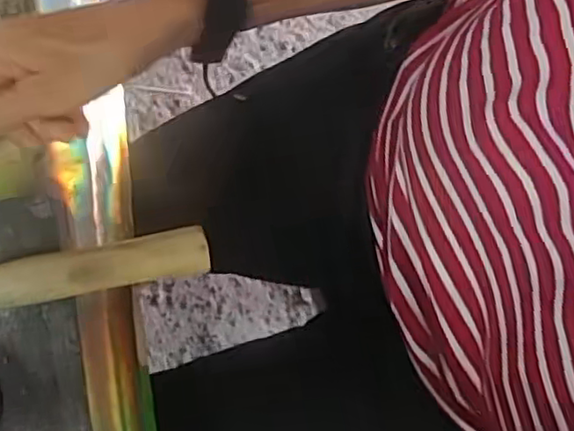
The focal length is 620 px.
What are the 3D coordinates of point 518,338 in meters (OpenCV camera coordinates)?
(0.092, 0.049, 0.288)

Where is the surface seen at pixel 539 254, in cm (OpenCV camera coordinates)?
(9.6, 1.4, 27.4)

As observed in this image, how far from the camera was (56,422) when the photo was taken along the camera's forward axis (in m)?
0.301

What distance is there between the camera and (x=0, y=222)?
12.21 inches

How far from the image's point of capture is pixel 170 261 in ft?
1.026

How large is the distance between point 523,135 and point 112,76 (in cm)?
18.1

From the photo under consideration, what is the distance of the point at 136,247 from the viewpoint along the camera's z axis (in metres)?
0.313

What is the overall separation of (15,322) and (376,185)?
0.736ft

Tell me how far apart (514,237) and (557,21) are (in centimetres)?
8.8

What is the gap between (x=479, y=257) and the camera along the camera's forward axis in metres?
0.305

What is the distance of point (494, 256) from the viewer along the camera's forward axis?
0.297 metres

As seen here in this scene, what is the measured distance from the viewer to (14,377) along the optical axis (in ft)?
0.979

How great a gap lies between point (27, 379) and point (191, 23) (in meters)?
0.193

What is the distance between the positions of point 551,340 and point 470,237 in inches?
2.21

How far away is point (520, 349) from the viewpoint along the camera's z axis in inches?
11.28

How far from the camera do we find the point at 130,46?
284 mm

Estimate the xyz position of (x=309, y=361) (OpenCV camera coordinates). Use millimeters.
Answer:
(12, 102, 470)
